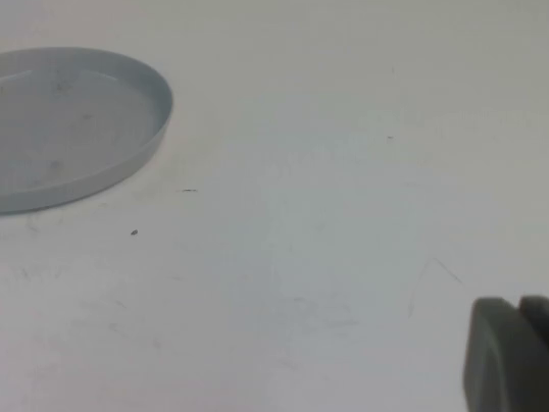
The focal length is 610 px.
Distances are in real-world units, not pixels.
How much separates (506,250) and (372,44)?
27.2 centimetres

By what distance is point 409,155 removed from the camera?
42.9 cm

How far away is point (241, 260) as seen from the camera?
13.42 inches

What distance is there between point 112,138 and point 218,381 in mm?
209

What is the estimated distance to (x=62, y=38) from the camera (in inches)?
21.05

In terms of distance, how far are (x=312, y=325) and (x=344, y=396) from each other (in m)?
0.042

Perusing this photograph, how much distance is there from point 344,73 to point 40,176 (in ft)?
0.850

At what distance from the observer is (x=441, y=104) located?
486 mm

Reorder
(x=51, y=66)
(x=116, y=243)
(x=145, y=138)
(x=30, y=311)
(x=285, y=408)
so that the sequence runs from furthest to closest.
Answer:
1. (x=51, y=66)
2. (x=145, y=138)
3. (x=116, y=243)
4. (x=30, y=311)
5. (x=285, y=408)

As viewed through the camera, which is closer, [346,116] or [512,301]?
[512,301]

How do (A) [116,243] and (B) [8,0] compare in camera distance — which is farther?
(B) [8,0]

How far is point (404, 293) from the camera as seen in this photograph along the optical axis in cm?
32.8

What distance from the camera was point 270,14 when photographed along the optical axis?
0.601m

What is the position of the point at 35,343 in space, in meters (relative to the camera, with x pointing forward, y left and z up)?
(0.290, 0.113, -0.065)

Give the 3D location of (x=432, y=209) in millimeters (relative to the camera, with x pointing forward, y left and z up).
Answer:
(385, -99, -2)

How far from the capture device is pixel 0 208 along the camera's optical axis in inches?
13.97

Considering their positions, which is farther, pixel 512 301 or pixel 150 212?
pixel 150 212

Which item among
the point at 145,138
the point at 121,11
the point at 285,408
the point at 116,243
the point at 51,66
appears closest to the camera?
the point at 285,408

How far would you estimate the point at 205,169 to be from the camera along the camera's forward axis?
1.325ft

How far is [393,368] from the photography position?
291mm

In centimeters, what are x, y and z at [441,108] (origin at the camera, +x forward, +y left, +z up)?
(48.1, -13.0, 7.6)

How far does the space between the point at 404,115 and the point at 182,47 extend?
20.2 cm

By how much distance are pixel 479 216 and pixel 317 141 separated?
0.123 m
